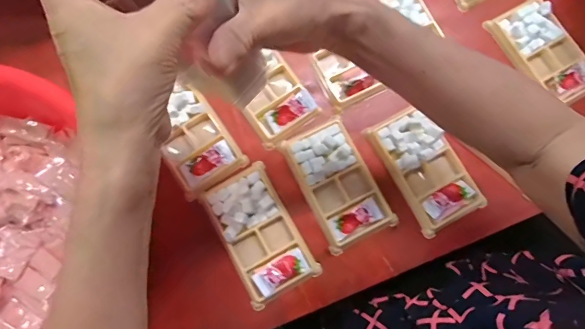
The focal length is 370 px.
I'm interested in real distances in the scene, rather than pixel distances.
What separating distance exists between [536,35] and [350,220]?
31.7 cm

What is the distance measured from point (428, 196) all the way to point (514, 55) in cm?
20.6

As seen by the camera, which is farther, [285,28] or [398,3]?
[398,3]

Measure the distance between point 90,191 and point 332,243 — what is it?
274 mm

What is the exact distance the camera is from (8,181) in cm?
35.1

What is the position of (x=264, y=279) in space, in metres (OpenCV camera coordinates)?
(-0.030, 0.120, 0.388)

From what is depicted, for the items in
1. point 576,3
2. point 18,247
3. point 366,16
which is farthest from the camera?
point 576,3

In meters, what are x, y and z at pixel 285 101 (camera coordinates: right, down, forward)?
(-0.008, -0.072, 0.427)

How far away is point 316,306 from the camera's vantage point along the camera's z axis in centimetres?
39.9

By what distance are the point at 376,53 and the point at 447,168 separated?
0.693ft

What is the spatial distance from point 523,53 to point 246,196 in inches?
14.40

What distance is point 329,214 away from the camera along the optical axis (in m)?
0.404

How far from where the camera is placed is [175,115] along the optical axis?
41.9cm

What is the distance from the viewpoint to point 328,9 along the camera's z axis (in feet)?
0.784

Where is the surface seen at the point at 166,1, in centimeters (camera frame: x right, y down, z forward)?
(-6.2, -8.1, 18.4)

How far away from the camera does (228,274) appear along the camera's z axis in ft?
1.293

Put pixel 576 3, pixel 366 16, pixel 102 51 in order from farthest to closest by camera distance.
pixel 576 3
pixel 366 16
pixel 102 51

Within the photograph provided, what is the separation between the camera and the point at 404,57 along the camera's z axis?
0.267m

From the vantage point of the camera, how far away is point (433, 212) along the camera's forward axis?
0.402 metres

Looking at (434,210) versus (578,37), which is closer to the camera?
(434,210)

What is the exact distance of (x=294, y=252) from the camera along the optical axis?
0.400 m

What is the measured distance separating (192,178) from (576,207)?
0.347m

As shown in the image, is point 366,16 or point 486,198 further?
point 486,198
